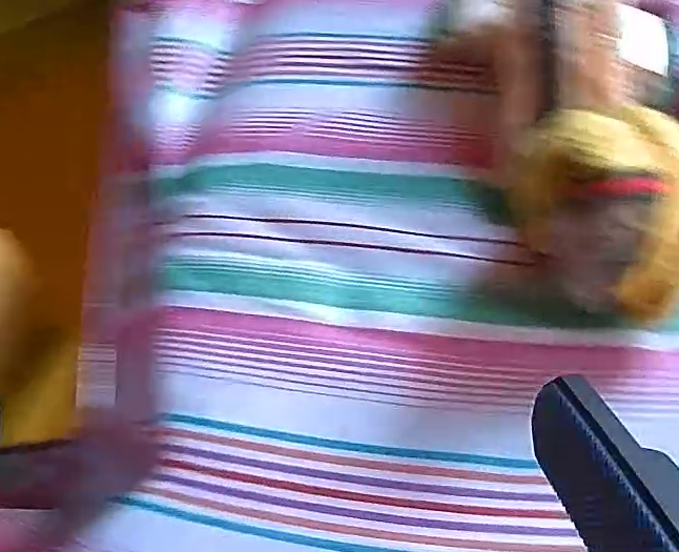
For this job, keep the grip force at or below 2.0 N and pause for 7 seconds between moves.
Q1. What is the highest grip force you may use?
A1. 2.0 N

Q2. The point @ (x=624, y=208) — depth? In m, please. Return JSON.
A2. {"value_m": 0.16}

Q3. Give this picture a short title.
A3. Motion-blurred striped cloth

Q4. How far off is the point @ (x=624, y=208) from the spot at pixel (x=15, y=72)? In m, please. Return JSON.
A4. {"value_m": 0.31}

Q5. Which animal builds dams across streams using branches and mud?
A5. The beaver

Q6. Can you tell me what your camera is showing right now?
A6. A blurry view of a surface covered by a multicolored striped cloth, with a yellow object with a red band at the right and a dark gripper finger at the lower right.

